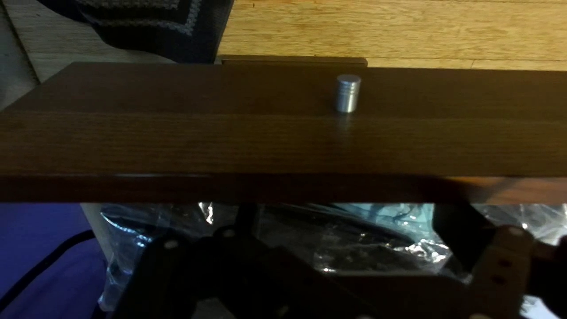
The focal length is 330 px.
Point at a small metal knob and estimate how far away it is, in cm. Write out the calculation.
Location: (349, 80)
Edges: (347, 112), (349, 74)
Size in the image = √((349 − 347)² + (112 − 74)²) = 38 px
Real size ≈ 2.0 cm
Depth = focal length × real size ÷ size in the image = 330 × 2.0 ÷ 38 = 17.4 cm
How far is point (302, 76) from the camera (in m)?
0.201
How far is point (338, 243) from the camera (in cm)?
18.5
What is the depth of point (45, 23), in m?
0.787
